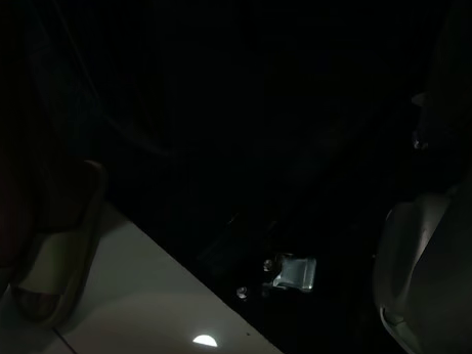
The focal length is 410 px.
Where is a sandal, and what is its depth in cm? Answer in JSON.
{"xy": [55, 275], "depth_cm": 55.1}
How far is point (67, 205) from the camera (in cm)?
56.9
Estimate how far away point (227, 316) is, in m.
0.539
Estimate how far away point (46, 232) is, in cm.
55.9
